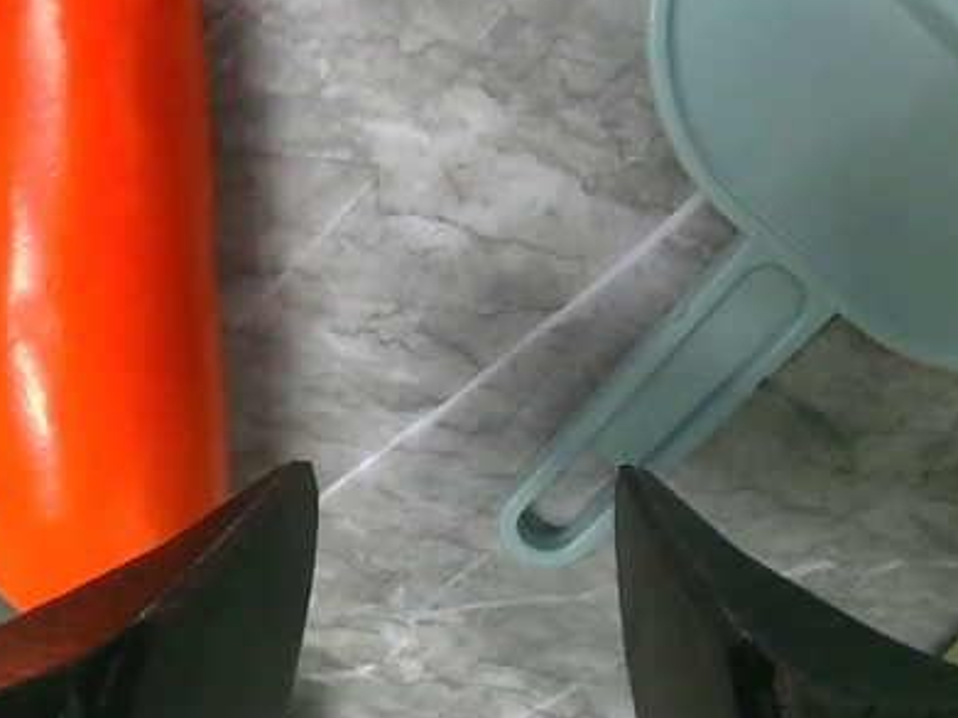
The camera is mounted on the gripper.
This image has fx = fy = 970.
Q1. Find: distance between gripper tips and the orange carrot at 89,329. Report lengths in centimetres. Answer in a sentence.
A1. The gap from the gripper tips to the orange carrot is around 6.4 centimeters.

Q2. Find: distance between gripper tips and the dustpan at 927,187. Report lengths in centimetres. Answer in a sentence.
A2. The gap from the gripper tips to the dustpan at 927,187 is around 10.1 centimeters.

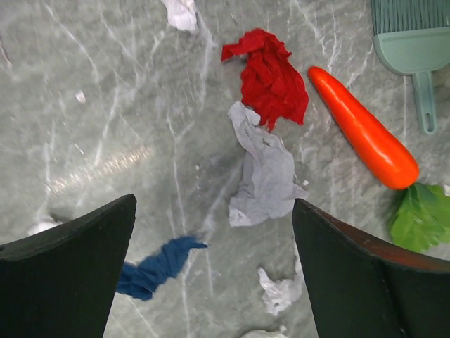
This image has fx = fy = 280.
Q3. Find: distance between gripper tips and the red scrap at 272,89. Report lengths in centimetres. Answer in a sentence.
A3. The gap from the gripper tips to the red scrap at 272,89 is around 17.0 centimeters.

Q4. Find: distance between gripper tips and the teal brush. Report lengths in centimetres. Answer in a sentence.
A4. The gap from the gripper tips to the teal brush is around 37.2 centimeters.

